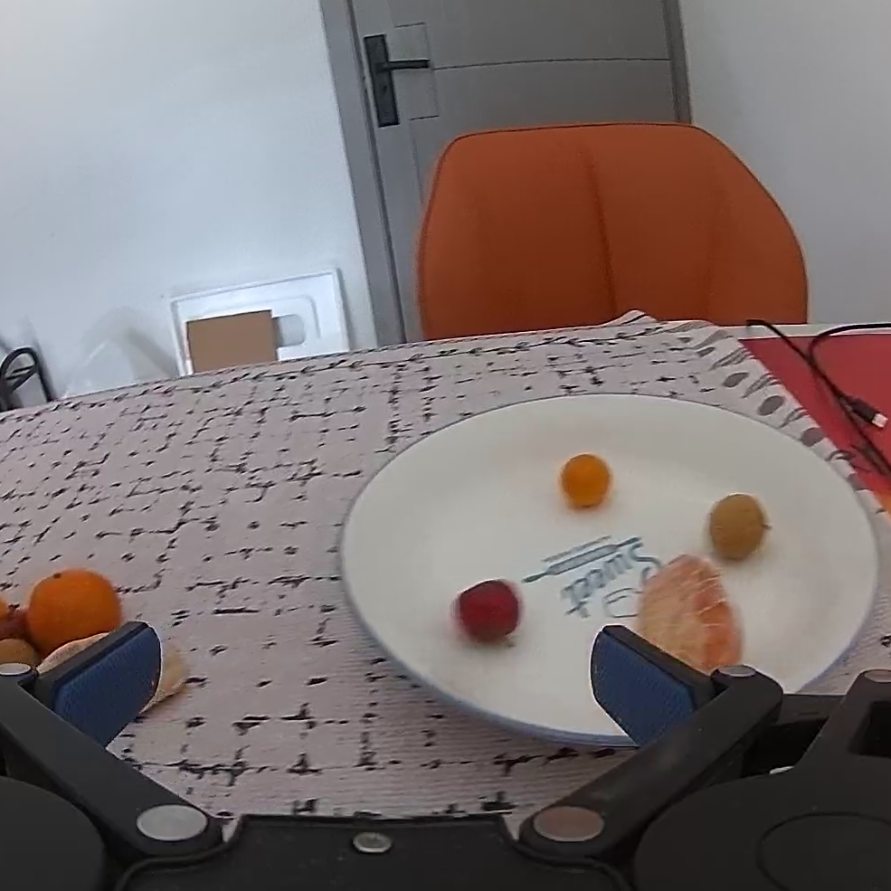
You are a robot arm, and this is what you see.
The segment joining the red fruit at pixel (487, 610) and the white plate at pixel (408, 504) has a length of 6.8 centimeters.
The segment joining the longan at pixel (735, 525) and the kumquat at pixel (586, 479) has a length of 7.4 centimeters.
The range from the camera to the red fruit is 23.4 centimeters.
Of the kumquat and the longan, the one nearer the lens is the longan.
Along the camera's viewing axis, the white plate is 28.7 centimeters out.
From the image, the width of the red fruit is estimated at 2.4 centimeters.
